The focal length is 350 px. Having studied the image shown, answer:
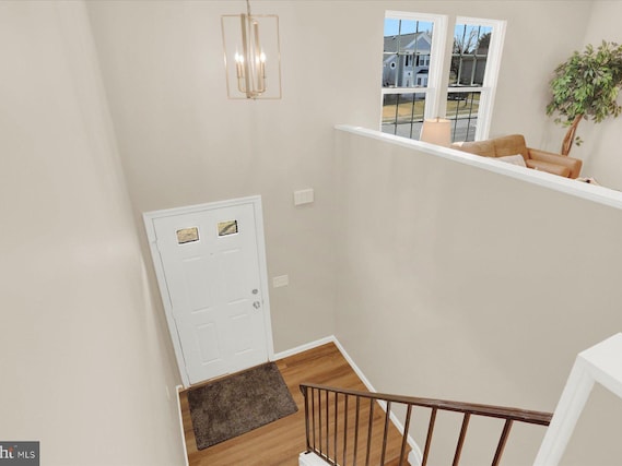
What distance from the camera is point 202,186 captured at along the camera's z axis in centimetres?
337

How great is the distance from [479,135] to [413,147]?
3.08m

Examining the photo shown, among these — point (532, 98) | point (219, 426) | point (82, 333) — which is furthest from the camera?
point (532, 98)

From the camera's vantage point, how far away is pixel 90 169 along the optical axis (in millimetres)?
1515

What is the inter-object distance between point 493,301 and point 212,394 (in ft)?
11.0

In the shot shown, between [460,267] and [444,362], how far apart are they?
85 centimetres

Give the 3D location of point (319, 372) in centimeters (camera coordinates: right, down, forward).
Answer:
(11, 175, 432)

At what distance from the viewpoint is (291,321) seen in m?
4.42

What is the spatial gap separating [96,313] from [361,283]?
3.01 meters

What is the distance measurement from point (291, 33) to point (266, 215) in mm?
1781

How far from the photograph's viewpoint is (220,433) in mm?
3621

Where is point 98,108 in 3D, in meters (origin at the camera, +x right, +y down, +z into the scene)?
(-1.34, -0.79, 2.21)

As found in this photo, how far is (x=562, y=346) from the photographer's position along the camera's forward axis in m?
1.77

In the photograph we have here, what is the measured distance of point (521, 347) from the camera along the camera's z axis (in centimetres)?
200

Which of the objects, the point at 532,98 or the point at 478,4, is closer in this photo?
the point at 478,4

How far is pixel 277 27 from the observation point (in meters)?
3.17

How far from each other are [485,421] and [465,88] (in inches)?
159

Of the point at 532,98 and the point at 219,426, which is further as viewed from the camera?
the point at 532,98

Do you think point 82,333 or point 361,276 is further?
point 361,276

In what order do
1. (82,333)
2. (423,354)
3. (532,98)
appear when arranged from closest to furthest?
(82,333)
(423,354)
(532,98)

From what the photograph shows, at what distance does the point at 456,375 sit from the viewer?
259 cm

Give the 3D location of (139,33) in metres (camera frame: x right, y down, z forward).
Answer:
(-1.36, -1.59, 2.75)

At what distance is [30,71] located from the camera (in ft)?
3.05
